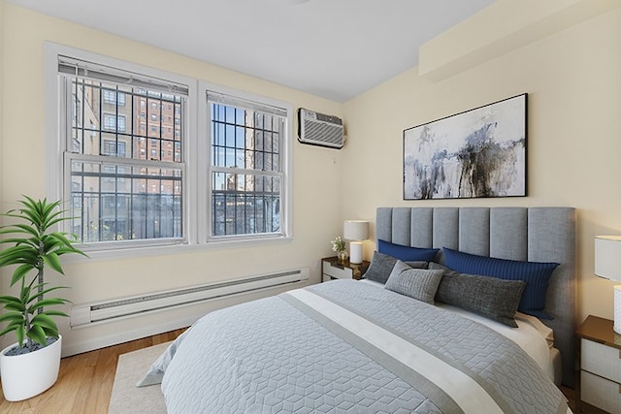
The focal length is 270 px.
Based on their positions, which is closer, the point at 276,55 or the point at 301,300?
the point at 301,300

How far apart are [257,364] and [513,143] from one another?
236 cm

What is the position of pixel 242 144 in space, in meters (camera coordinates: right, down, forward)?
(-0.81, -0.73, 3.15)

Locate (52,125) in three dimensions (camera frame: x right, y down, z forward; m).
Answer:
(-2.05, -0.65, 2.12)

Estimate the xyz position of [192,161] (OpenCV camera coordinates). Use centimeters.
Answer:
(-120, -47, 272)

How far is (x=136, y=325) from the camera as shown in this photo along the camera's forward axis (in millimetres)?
2492

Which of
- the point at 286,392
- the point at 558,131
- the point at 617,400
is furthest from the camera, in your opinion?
the point at 558,131

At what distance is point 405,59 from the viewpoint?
8.83 ft

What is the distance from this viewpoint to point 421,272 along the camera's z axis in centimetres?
203

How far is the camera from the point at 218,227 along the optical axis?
3.00 meters

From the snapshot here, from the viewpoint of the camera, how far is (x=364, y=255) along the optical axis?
11.2 feet

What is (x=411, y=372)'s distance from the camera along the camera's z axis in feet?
3.64

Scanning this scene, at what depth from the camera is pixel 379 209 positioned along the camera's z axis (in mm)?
3090

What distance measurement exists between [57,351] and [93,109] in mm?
1973

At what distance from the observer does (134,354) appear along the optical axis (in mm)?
2254

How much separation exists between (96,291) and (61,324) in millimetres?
326

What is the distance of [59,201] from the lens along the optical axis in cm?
200

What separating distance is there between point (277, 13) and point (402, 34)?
3.50 feet

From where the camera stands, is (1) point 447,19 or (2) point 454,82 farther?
(2) point 454,82

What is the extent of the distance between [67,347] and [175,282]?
35.3 inches

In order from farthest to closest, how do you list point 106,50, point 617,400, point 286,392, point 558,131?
point 106,50 > point 558,131 > point 617,400 > point 286,392

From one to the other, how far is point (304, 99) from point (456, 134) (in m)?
1.89

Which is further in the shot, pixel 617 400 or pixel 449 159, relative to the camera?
pixel 449 159
